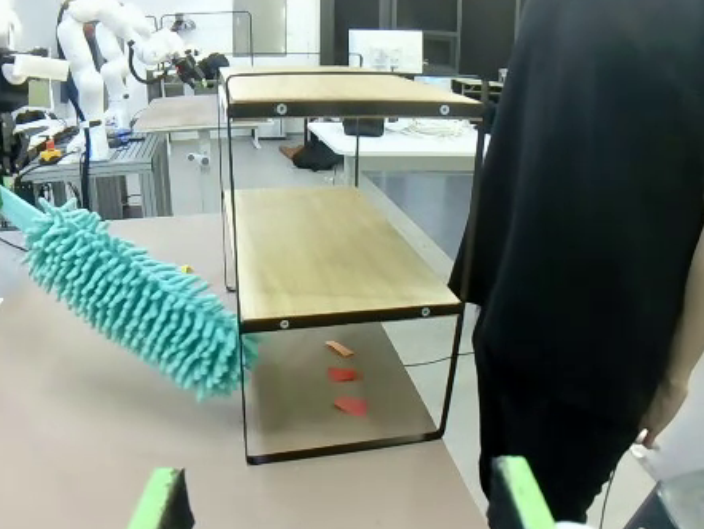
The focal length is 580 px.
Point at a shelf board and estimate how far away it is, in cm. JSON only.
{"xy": [320, 257], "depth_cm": 60.2}
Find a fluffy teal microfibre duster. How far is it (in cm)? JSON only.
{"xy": [152, 308], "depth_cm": 53.3}
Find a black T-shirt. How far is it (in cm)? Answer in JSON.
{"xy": [647, 97], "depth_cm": 45.9}
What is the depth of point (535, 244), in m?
0.628
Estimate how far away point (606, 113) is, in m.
0.499
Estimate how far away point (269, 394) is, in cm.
65.0
